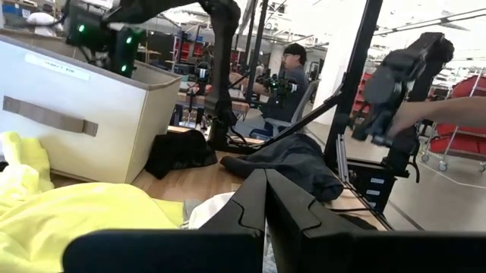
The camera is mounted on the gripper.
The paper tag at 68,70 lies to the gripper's left.
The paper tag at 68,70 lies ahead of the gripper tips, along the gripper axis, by 12.1 in.
